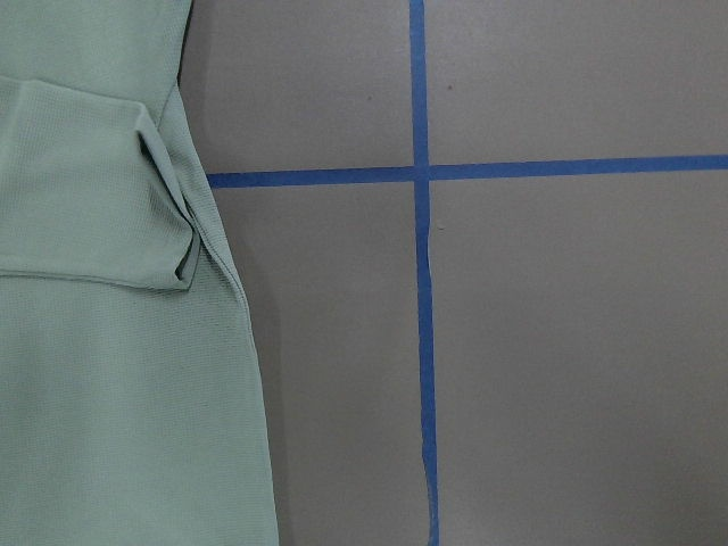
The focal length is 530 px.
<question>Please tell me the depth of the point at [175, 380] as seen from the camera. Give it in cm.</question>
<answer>36 centimeters</answer>
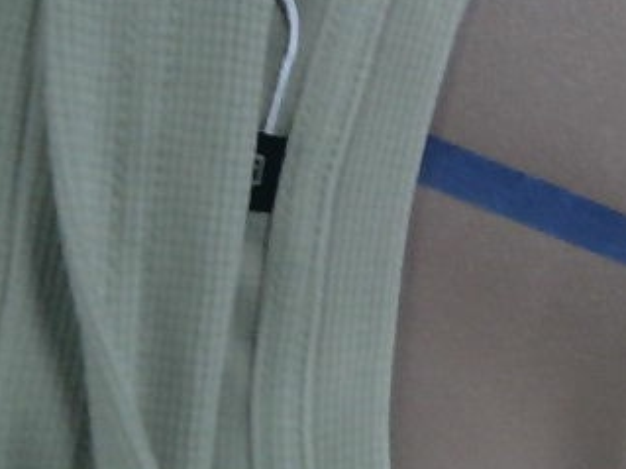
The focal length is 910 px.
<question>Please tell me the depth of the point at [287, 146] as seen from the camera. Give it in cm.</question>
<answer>17 centimeters</answer>
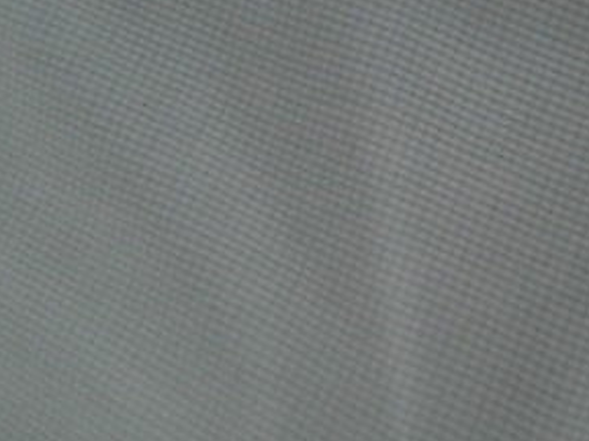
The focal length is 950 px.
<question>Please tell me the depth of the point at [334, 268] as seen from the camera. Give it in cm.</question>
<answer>20 centimeters</answer>
